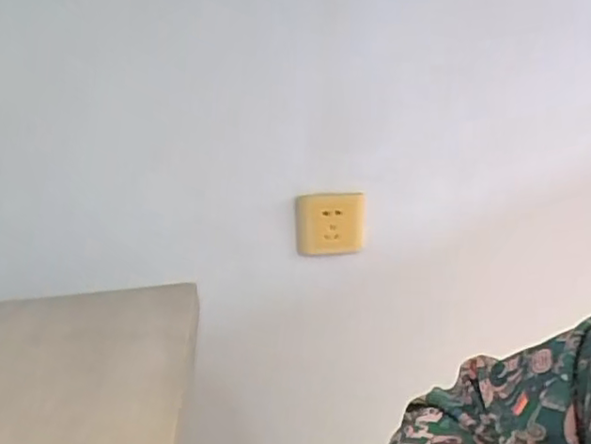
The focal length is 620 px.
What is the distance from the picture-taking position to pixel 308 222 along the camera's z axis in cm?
81.3

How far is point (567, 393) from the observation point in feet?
0.87

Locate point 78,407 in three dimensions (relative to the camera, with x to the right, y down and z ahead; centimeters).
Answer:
(-14.2, 12.2, 41.7)

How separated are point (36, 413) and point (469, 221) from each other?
0.63 m

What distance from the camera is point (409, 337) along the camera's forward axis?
0.97 m

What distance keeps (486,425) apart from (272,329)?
2.110 ft

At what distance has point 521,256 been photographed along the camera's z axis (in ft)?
3.06

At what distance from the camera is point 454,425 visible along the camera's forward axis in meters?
0.30

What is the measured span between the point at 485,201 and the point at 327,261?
0.23 metres

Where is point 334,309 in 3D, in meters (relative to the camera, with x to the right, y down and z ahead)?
(0.057, 0.129, 0.921)

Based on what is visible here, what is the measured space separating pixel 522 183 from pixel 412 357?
33.4 cm

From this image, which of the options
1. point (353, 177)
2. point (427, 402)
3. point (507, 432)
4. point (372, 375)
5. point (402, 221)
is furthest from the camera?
point (372, 375)

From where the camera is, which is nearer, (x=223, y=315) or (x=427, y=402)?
(x=427, y=402)

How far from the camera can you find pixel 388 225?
0.85 meters

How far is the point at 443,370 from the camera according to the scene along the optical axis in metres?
1.01

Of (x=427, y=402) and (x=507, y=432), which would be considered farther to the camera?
(x=427, y=402)

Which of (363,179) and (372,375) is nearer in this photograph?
(363,179)

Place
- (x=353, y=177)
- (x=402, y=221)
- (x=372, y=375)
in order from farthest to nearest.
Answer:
(x=372, y=375) → (x=402, y=221) → (x=353, y=177)

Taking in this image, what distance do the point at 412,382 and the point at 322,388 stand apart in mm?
150

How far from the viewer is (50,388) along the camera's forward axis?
0.43 meters

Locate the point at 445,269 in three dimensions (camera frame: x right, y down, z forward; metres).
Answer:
(0.226, 0.072, 0.930)

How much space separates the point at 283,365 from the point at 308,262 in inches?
7.48

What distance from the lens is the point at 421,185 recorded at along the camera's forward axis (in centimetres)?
79.8
